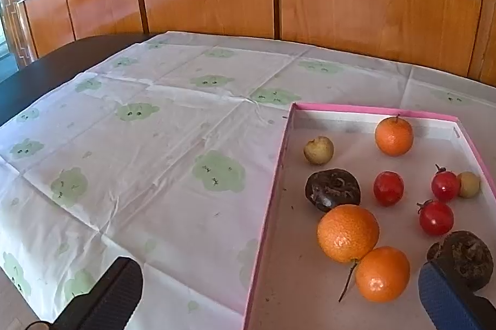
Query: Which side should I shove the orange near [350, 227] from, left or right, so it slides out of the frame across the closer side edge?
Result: left
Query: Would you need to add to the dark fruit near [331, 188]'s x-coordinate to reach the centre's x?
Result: no
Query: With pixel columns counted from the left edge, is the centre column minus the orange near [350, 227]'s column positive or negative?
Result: negative
